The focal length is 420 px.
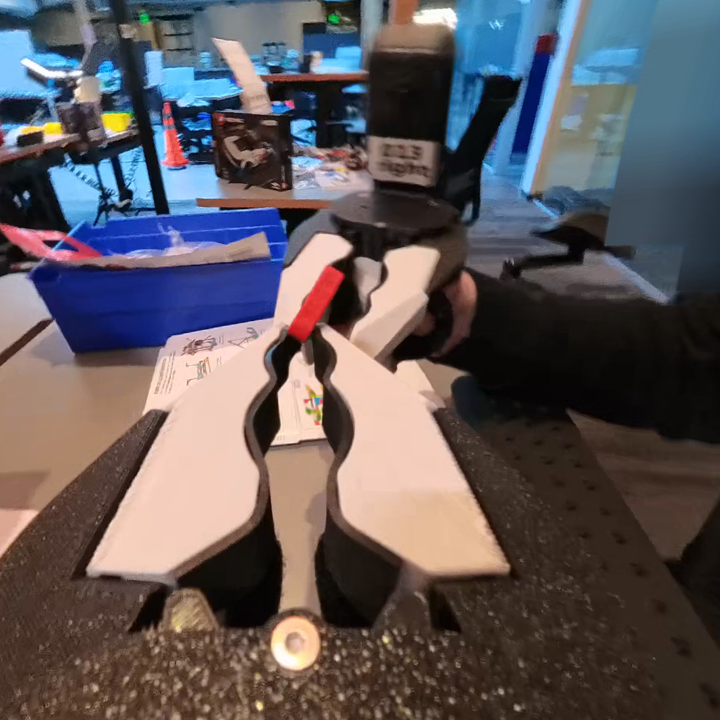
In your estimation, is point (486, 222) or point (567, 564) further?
point (486, 222)

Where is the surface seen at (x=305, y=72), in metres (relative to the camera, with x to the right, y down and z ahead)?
(-0.359, -1.741, 2.588)

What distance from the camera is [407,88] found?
220mm

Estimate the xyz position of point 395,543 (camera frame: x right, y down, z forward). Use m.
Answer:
(0.005, 0.029, 0.067)

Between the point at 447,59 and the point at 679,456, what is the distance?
170.1 centimetres

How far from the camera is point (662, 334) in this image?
35.7cm

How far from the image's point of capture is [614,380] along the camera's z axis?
0.357 m

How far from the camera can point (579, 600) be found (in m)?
0.063

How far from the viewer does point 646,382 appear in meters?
0.355

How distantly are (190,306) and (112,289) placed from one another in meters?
0.083

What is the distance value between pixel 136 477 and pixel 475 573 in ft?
0.195

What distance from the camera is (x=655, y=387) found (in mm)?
355

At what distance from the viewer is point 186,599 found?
5.5 centimetres

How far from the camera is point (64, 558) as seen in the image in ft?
0.191

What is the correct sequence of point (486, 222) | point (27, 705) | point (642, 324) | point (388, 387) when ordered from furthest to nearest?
1. point (486, 222)
2. point (642, 324)
3. point (388, 387)
4. point (27, 705)

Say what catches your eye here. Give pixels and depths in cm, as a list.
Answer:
- paper sheet (194,359): 44.9 cm
- black mat (592,522): 30.5 cm

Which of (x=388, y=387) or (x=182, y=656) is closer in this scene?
(x=182, y=656)

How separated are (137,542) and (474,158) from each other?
90.85 inches
